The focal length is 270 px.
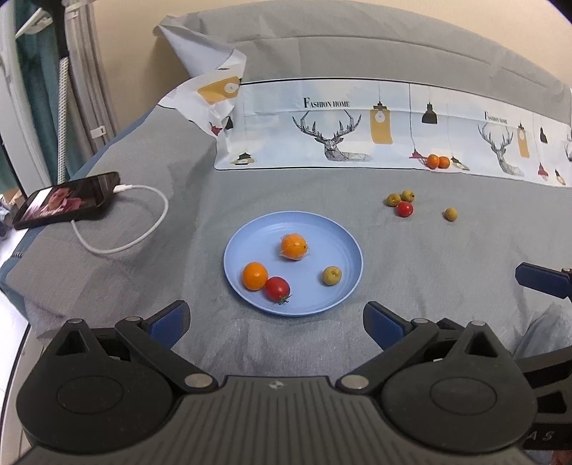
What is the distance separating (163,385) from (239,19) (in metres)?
0.78

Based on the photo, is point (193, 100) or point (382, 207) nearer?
point (382, 207)

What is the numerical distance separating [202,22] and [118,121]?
54.8cm

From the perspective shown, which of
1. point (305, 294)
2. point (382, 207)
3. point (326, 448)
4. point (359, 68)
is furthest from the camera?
point (359, 68)

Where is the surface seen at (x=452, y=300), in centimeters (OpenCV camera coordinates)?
(25.5, 9.0, 32.5)

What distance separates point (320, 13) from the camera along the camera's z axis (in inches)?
20.03

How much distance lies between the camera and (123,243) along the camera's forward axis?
246mm

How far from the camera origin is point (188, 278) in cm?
37.1

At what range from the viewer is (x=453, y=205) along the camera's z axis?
0.49 m

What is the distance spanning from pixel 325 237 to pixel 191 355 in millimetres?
263

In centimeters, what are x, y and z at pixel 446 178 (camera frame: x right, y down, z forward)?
(42.4, -15.3, 56.6)

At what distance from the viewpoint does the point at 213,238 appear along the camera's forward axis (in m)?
0.43

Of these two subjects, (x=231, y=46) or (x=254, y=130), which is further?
(x=254, y=130)

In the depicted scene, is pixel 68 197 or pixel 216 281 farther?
pixel 216 281

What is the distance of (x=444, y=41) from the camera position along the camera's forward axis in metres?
0.51

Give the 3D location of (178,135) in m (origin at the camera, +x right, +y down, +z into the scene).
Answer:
(-0.183, -0.188, 0.435)

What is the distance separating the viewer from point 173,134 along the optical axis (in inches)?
16.81

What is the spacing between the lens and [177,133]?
437mm

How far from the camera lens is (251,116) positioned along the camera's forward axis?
662 mm

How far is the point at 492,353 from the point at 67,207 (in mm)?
359

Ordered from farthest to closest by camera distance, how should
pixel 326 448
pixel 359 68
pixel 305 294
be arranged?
pixel 359 68
pixel 305 294
pixel 326 448

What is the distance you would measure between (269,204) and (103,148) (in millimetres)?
333

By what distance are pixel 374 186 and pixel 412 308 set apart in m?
0.30
